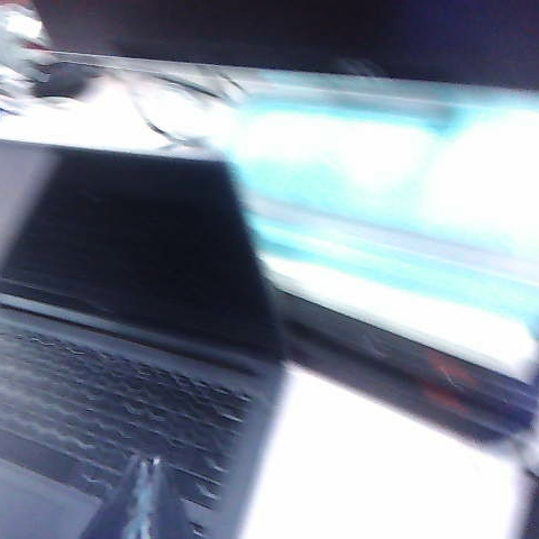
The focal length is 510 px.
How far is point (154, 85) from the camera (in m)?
0.68
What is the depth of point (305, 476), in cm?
35.4
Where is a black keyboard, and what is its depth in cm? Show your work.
Location: (57, 407)
Opposite edges: (55, 480), (95, 349)
Apparent span = sqrt((95 - 55)^2 + (480 - 349)^2) = 137 px
Actual span: about 10.7 cm
Depth = focal length * actual span / apparent span = 510 * 10.7 / 137 = 39.8 cm
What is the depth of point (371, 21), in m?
0.28
